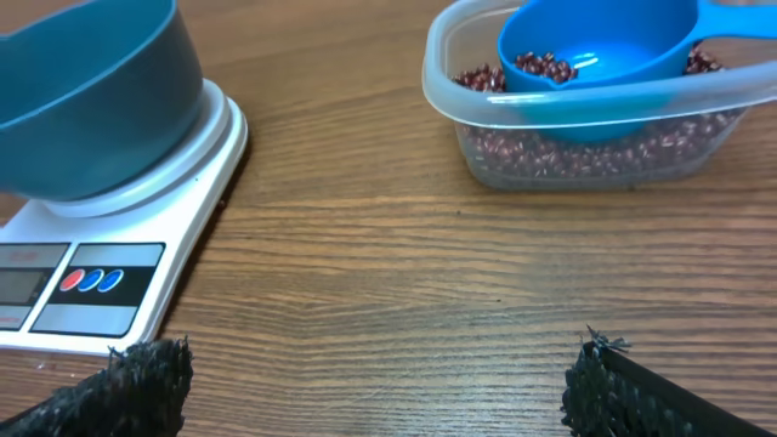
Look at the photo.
* **closer object to fingertips the tub at (583, 134) vs the bowl at (98, 109):** the tub
